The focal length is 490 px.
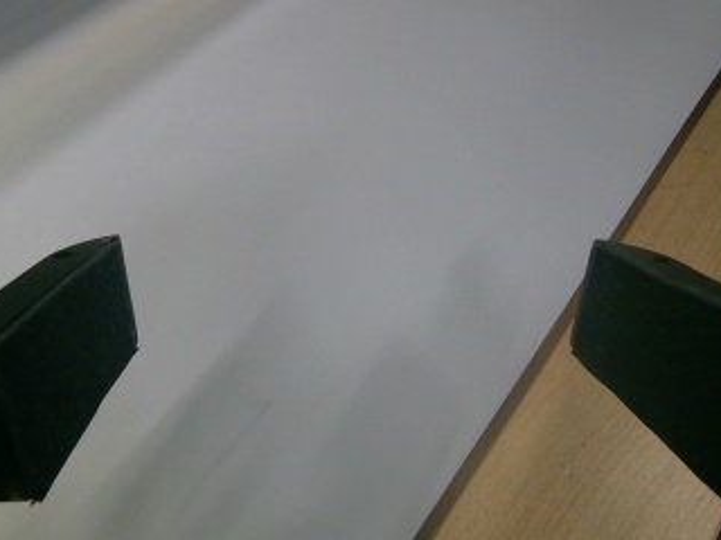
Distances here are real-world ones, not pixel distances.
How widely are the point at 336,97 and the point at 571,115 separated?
83mm

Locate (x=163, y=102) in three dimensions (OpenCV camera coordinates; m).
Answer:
(-0.071, -0.060, 0.170)

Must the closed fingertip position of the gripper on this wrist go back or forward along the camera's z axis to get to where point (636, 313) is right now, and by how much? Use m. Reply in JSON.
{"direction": "back", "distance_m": 0.031}

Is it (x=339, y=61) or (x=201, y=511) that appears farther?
(x=339, y=61)

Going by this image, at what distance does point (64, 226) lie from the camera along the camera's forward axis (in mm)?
143

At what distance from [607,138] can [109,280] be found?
0.16 m

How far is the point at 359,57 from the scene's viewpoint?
0.19 m

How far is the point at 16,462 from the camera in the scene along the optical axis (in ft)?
0.21

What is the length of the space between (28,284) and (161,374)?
0.05 meters

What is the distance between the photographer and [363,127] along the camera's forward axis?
169mm

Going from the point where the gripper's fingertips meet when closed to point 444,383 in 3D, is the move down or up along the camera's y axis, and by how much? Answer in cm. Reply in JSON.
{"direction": "down", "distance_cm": 2.7}

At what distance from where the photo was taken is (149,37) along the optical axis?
186 mm

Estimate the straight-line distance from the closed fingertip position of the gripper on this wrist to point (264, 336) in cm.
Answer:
3.6

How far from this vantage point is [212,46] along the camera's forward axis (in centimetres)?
18.5

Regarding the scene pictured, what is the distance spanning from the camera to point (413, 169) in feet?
0.53

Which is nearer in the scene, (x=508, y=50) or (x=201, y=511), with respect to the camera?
(x=201, y=511)

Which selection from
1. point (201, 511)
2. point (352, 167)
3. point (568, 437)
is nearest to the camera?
point (201, 511)

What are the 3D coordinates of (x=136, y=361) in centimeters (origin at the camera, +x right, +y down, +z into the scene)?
(-5.9, 2.4, 12.4)

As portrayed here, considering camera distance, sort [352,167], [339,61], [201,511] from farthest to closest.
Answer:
1. [339,61]
2. [352,167]
3. [201,511]

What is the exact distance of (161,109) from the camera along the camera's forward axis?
0.17 m

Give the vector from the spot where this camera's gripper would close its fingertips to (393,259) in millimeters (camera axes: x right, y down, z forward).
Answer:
(9, -5, 33)

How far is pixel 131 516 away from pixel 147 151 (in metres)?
0.11

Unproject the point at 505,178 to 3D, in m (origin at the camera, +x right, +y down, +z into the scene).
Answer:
(0.047, -0.030, 0.162)

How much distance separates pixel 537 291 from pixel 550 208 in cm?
3.1

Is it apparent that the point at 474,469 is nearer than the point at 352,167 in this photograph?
Yes

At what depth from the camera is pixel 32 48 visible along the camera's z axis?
17.9 cm

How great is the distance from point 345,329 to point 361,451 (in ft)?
0.10
